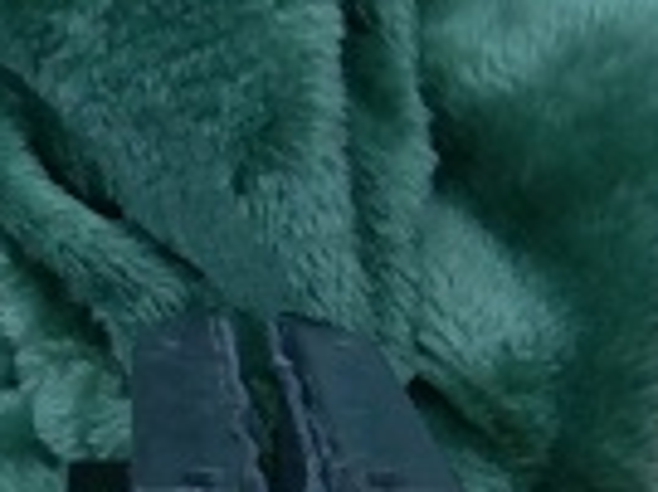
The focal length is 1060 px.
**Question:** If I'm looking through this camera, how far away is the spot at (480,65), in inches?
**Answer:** 5.0 inches

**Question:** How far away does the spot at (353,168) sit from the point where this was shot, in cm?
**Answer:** 12.7 centimeters

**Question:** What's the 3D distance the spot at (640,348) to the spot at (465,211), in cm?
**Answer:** 2.5 centimeters

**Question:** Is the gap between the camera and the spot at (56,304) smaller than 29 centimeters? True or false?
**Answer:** True

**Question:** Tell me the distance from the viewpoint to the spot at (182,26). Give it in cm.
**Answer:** 12.6 centimeters

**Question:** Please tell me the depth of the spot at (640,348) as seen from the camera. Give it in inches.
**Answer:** 4.8 inches

